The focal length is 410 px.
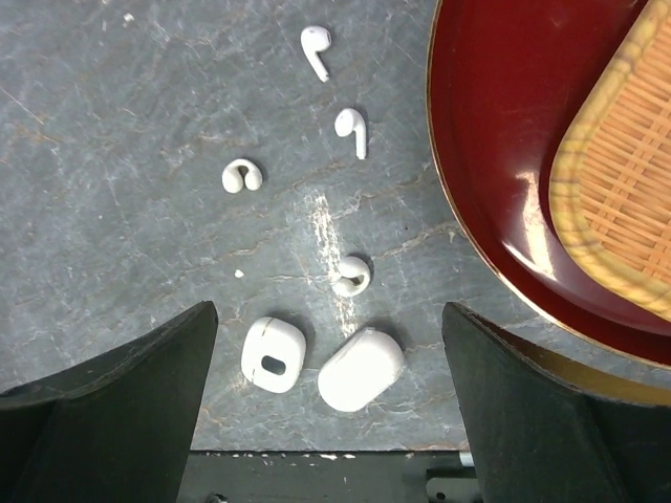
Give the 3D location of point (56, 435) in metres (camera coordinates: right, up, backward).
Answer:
(-0.043, -0.028, -0.063)

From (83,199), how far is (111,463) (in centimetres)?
32.7

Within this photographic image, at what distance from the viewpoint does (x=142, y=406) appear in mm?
91

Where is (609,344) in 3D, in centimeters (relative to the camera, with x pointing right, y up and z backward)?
(14.7, -4.9, -21.5)

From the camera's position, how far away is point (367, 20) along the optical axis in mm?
246

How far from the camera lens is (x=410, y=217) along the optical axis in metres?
0.262

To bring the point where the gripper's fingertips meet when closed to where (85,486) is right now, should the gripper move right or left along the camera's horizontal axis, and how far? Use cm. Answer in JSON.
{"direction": "left", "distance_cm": 4.1}

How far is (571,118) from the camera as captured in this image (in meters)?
0.218

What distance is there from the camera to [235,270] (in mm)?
311

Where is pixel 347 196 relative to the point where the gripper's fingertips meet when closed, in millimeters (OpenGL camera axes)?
(11, 58, -123)

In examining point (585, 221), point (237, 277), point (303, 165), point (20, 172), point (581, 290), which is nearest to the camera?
point (585, 221)

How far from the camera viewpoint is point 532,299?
22.5 cm

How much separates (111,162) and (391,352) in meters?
0.263

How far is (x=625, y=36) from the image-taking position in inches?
8.09

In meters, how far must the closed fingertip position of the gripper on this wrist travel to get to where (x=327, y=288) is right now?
0.141

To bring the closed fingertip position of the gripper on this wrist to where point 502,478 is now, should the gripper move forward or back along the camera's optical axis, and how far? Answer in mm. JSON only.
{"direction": "back", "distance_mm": 52}

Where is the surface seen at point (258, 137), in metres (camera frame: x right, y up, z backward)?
(-0.052, 0.079, -0.283)

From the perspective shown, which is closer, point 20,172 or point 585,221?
point 585,221

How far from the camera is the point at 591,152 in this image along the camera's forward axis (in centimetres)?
20.0

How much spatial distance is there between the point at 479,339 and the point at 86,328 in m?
0.378

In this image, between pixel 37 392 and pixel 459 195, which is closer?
pixel 37 392

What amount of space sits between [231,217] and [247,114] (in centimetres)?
7.4

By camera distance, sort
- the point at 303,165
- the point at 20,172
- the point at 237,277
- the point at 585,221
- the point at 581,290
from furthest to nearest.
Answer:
the point at 20,172 → the point at 237,277 → the point at 303,165 → the point at 581,290 → the point at 585,221

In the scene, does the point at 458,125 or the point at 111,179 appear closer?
the point at 458,125

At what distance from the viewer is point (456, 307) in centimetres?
13.4

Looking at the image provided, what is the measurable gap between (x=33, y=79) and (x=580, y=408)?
42.8cm

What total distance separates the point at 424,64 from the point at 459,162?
0.063m
